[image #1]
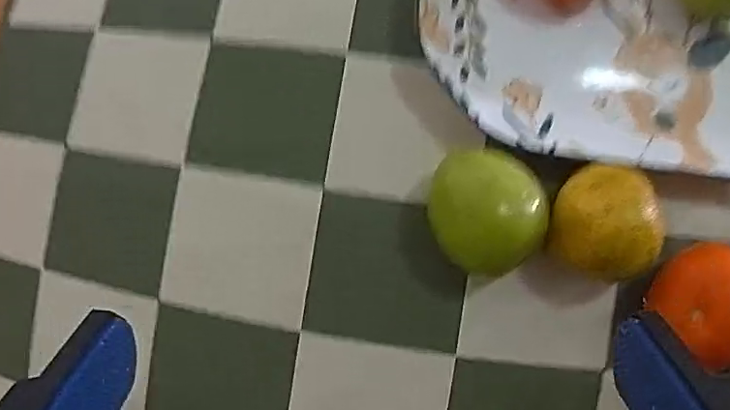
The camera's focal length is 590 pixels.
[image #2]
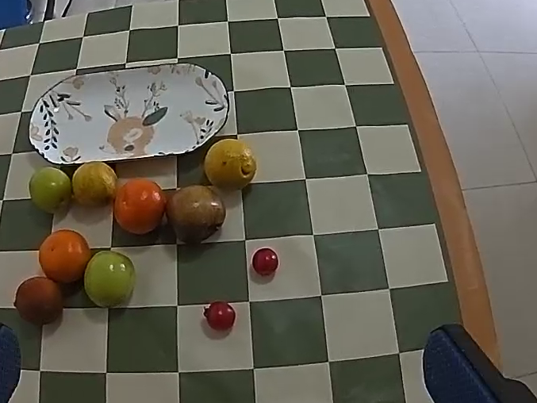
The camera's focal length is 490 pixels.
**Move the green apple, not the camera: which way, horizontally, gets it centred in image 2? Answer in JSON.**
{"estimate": "right"}

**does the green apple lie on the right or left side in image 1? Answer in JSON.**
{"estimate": "right"}

